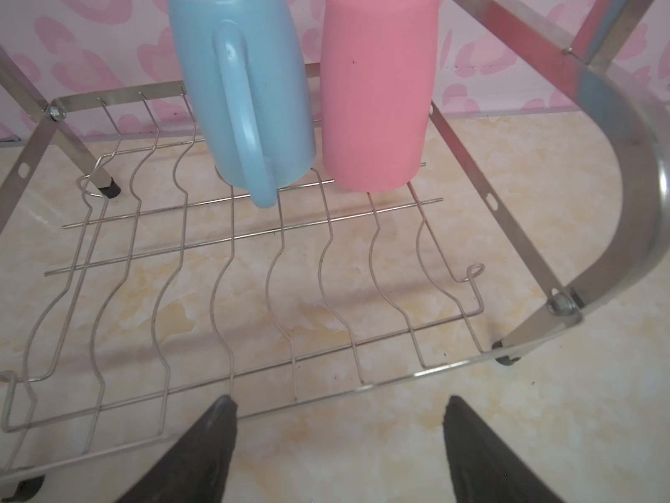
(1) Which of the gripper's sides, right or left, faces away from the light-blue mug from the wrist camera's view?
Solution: right
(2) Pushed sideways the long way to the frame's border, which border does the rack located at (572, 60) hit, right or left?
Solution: left
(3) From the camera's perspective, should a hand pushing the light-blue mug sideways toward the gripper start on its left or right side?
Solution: left
